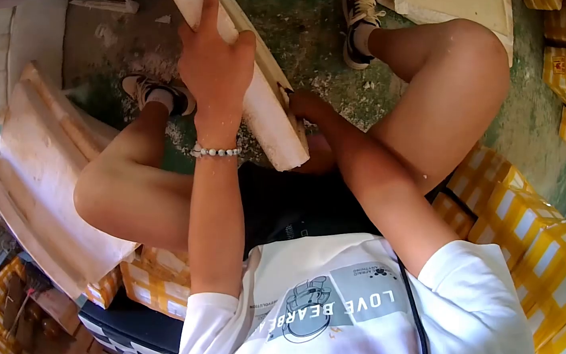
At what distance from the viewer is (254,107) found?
31.4cm

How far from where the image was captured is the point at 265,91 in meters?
0.302

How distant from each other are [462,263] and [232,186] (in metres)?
0.293

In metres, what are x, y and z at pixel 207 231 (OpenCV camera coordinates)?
(-0.098, 0.073, 0.309)

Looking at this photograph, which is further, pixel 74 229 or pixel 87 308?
pixel 87 308

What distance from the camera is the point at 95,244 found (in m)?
0.542

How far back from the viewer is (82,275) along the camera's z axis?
23.40 inches

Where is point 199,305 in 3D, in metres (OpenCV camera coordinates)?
(-0.112, 0.179, 0.292)

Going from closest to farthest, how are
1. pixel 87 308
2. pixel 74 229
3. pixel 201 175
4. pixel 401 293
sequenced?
pixel 401 293 → pixel 201 175 → pixel 74 229 → pixel 87 308

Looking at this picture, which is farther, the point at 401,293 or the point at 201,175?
the point at 201,175

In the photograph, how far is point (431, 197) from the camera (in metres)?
0.871

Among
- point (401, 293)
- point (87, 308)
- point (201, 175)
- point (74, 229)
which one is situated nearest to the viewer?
point (401, 293)

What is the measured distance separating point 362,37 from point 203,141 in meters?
0.496

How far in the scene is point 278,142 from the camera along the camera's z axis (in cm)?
33.0

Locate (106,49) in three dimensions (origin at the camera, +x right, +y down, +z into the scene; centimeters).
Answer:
(-64.2, -46.0, 63.7)

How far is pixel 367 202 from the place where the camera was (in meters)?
0.337

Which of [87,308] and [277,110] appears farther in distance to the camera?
[87,308]

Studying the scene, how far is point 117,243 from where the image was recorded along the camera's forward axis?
0.547 meters

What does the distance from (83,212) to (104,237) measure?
334mm

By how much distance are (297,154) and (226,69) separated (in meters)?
0.151

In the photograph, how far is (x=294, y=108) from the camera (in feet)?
1.759

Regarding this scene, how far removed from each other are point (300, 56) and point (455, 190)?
0.780 meters

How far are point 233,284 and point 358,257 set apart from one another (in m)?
0.182
